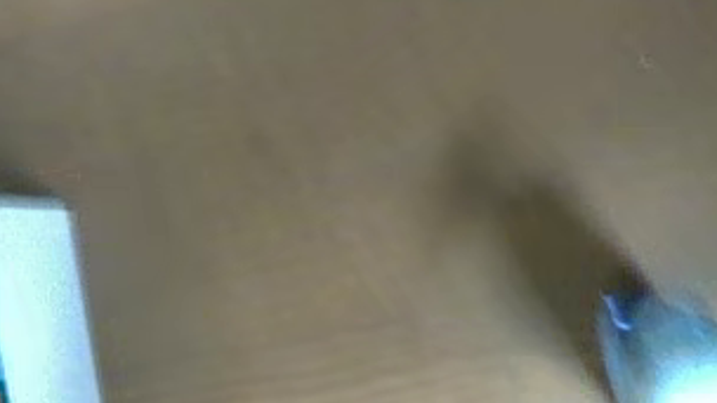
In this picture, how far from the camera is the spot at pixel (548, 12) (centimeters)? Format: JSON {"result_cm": 45.0}
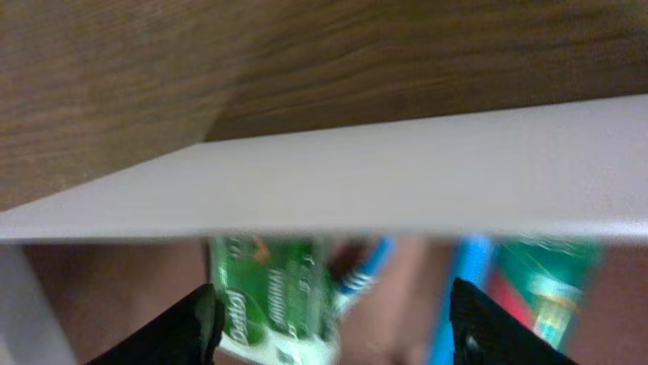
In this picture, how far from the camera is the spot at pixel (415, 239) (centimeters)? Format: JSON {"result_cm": 13.9}
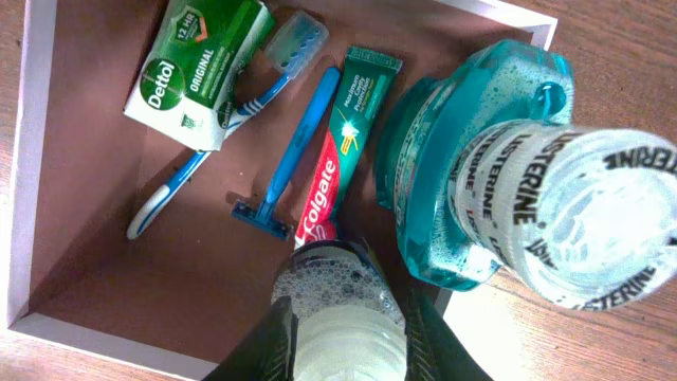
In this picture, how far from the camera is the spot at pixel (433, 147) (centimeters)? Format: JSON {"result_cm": 10.1}
